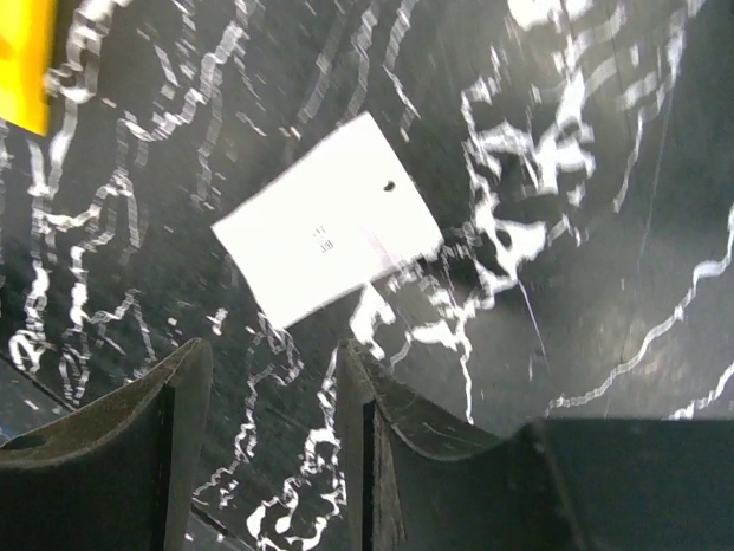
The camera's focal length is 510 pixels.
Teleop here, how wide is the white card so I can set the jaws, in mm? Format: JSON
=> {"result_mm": 60}
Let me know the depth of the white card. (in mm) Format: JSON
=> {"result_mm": 227}
